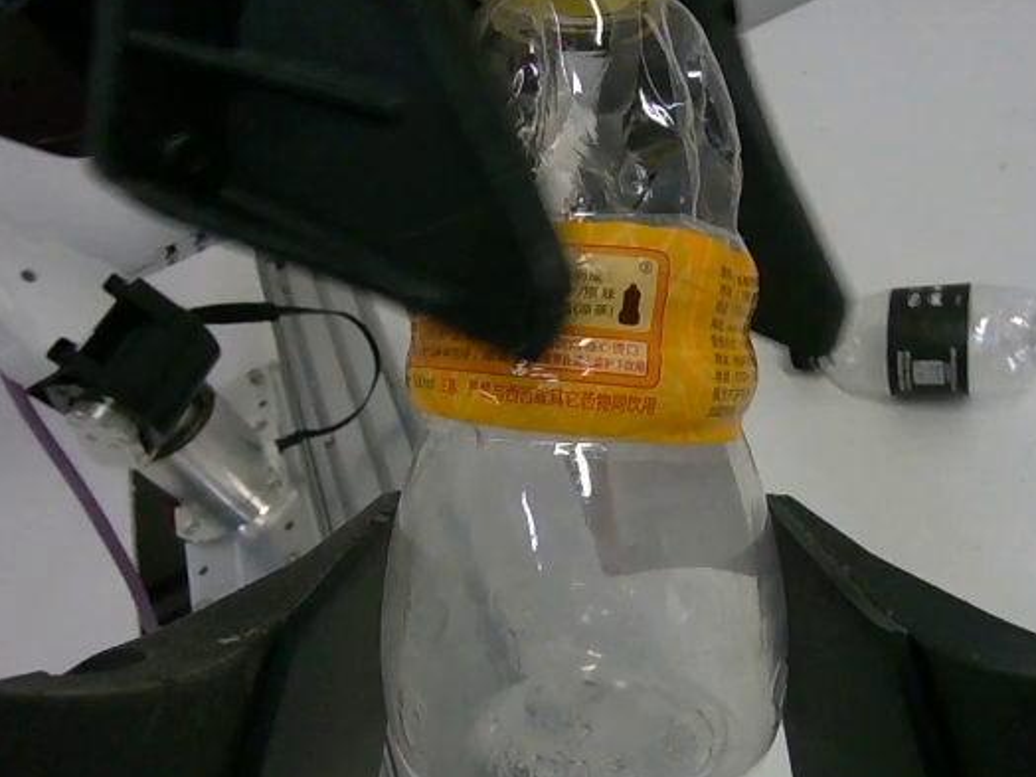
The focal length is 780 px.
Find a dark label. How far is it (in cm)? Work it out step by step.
Position in the image: (930, 317)
Opposite edges: (929, 287), (929, 394)
Apparent size = 394 - 287 = 107 px
True size: about 5.9 cm
Distance from the camera = focal length * true size / apparent size = 780 * 5.9 / 107 = 43.0 cm
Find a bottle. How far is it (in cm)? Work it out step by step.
Position in the image: (588, 619)
Opposite edges: (408, 377), (754, 377)
Apparent size = 754 - 408 = 346 px
True size: about 5.0 cm
Distance from the camera = focal length * true size / apparent size = 780 * 5.0 / 346 = 11.3 cm
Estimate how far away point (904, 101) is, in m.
0.632
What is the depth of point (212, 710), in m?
0.069
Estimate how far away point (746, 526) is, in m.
0.118
